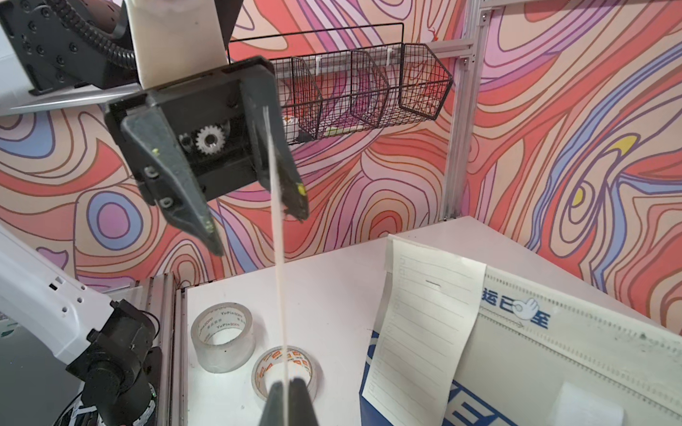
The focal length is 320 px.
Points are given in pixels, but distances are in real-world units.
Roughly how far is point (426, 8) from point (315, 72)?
11.03 inches

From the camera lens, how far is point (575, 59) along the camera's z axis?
630mm

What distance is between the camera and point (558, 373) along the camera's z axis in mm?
229

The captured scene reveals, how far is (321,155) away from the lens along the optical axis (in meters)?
0.731

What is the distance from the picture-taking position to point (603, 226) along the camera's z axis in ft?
2.104

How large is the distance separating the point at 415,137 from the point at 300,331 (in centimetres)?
51.3

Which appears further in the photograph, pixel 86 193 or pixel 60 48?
pixel 86 193

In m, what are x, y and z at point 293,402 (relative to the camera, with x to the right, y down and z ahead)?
(-0.013, 0.045, 0.081)

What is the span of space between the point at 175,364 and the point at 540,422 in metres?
0.467

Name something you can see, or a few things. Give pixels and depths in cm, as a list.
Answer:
- counter (325, 285): 65.0 cm

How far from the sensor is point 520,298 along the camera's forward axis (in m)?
0.244

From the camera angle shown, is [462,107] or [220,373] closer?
[220,373]

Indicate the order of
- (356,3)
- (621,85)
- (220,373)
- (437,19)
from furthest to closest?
1. (437,19)
2. (356,3)
3. (621,85)
4. (220,373)

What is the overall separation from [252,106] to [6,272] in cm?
32.2

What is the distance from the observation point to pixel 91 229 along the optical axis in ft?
1.862

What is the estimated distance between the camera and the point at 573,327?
224 mm

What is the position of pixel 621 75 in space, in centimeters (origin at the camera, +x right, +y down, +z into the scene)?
(43.0, -20.1, 58.0)

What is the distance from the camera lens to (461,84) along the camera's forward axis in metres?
0.806
